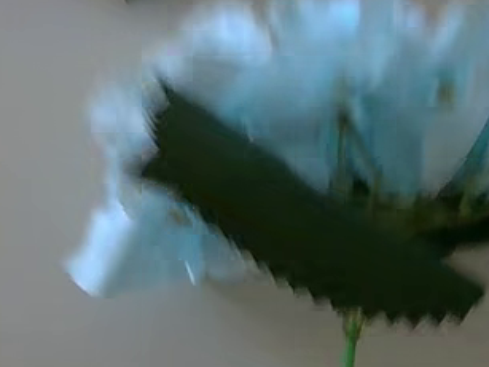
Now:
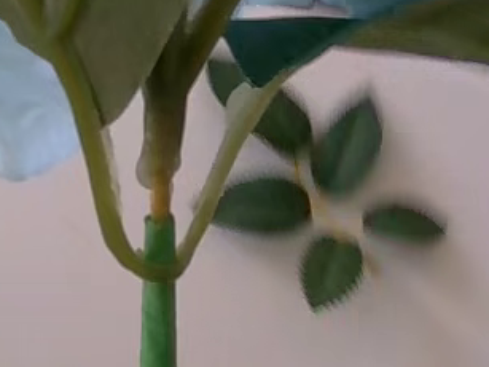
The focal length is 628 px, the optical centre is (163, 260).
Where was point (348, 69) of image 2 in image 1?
out of view
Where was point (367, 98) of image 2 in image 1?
out of view
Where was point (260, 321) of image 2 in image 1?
out of view
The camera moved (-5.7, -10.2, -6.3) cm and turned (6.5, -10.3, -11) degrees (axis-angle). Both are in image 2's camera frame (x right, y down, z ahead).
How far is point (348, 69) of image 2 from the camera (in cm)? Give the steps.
Same point in image 1: out of view, so can't triangulate
Depth: about 33.1 cm
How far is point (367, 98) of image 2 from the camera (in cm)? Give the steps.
Same point in image 1: out of view, so can't triangulate
Depth: about 32.8 cm
